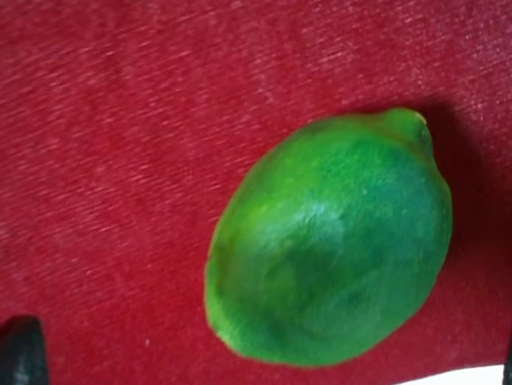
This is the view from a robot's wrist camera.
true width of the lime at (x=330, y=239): 6.9 cm
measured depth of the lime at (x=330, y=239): 15.1 cm
